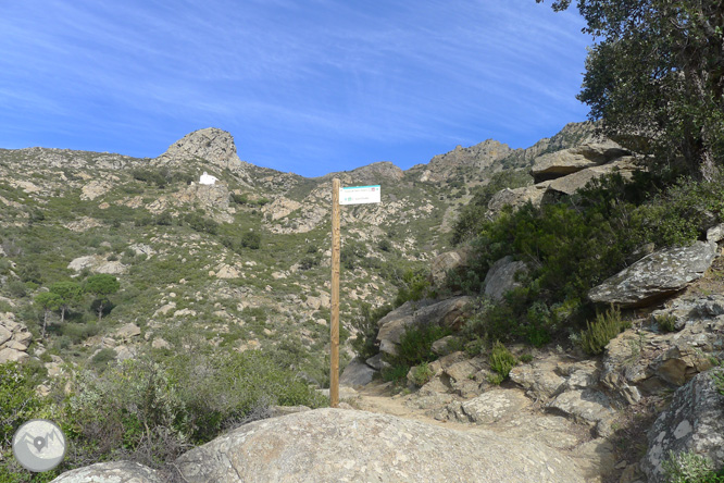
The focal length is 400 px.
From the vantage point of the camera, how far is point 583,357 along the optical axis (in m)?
7.77

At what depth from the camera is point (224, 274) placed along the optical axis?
33969 millimetres

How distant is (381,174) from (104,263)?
5191 centimetres

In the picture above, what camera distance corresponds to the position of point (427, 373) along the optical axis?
1034 cm

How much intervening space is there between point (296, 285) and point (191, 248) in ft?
37.2

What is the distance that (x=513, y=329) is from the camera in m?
9.47

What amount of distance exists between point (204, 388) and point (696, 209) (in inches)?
376

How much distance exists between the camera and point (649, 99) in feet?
33.5

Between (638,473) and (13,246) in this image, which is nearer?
(638,473)

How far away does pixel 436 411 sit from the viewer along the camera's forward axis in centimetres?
848

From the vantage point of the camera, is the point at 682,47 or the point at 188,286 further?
the point at 188,286

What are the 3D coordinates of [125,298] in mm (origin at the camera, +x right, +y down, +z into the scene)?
(-17409, 4202, 29688)

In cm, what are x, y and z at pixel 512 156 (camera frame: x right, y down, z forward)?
(2829, -1603, 7575)

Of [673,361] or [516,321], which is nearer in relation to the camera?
[673,361]

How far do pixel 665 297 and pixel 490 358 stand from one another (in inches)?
140

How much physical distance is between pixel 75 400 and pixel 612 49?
1384 centimetres

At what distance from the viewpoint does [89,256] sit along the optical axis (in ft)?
113

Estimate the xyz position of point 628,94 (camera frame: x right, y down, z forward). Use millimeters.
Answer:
(6779, -3742, 10242)

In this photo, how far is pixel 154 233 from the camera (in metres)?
40.3

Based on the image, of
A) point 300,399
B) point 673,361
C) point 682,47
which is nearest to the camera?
point 673,361

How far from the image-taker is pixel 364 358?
15453 mm

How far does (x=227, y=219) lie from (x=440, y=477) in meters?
49.8

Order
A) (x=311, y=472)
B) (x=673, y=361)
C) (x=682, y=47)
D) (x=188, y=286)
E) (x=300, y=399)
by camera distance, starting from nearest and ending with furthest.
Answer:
(x=311, y=472) < (x=673, y=361) < (x=300, y=399) < (x=682, y=47) < (x=188, y=286)
